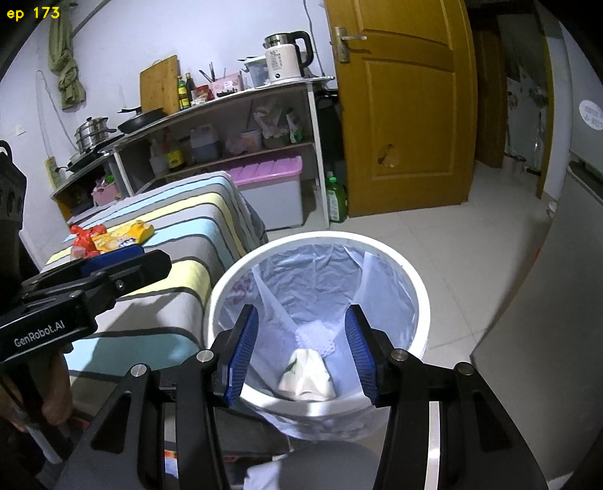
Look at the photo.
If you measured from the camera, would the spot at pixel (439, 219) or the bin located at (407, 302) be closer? bin located at (407, 302)
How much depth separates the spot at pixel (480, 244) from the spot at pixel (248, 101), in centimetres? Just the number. 21.1
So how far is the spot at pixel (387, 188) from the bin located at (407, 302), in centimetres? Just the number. 102.4
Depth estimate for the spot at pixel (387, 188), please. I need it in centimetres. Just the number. 111.9
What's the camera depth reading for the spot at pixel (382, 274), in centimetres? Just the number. 28.4
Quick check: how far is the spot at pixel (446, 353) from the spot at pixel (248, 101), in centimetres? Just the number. 152.9
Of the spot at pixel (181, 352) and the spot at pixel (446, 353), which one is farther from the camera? spot at pixel (446, 353)
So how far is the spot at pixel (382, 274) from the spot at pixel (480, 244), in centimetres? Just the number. 103.3
